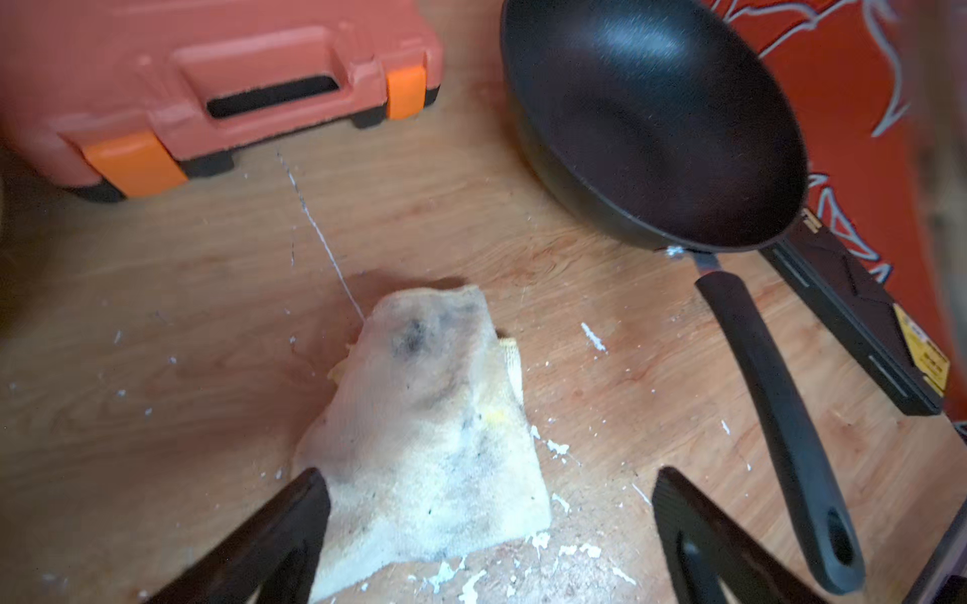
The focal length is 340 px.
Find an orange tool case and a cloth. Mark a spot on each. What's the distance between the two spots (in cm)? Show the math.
Orange tool case: at (139, 86), depth ≈ 19.6 cm
Cloth: at (418, 445), depth ≈ 18.7 cm
Gap across the image ≈ 25.2 cm
Depth gap = 19.6 - 18.7 = 0.9 cm
Total distance = √(gap across the image² + depth gap²) = √(25.2² + 0.9²) = 25.2 cm
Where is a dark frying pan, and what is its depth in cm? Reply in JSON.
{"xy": [652, 114], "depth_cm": 38.8}
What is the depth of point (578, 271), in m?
0.311
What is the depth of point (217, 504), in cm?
19.0
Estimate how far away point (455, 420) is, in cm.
20.2
